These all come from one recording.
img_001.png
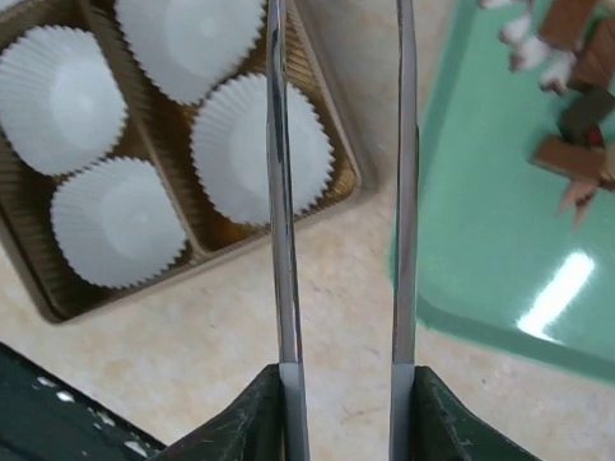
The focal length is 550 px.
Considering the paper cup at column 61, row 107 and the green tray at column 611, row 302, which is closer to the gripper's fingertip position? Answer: The green tray.
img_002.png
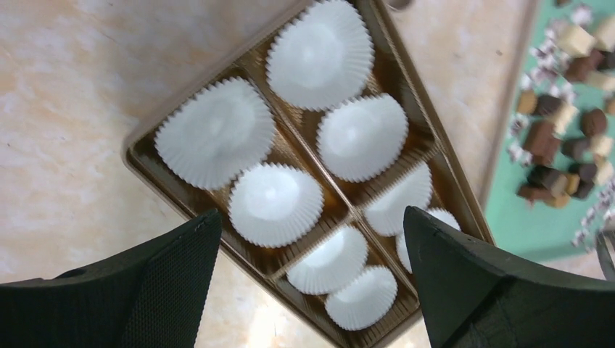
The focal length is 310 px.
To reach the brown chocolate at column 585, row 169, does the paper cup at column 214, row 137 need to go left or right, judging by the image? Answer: Right.
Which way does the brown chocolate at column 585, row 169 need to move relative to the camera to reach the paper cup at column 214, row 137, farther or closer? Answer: Closer.
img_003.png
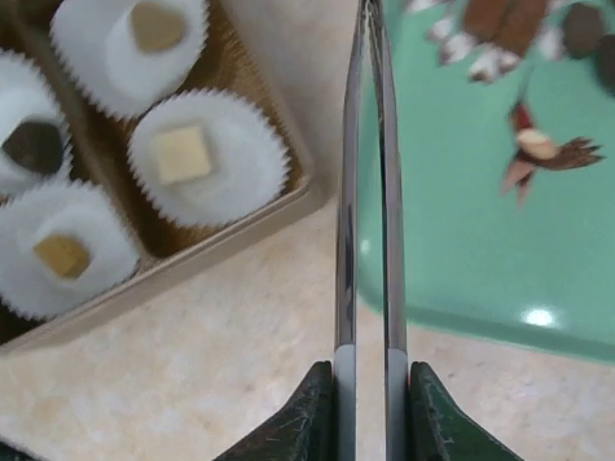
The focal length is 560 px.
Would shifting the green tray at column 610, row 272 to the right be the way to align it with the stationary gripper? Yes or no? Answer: No.
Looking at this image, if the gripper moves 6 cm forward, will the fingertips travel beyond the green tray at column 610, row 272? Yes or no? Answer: No.
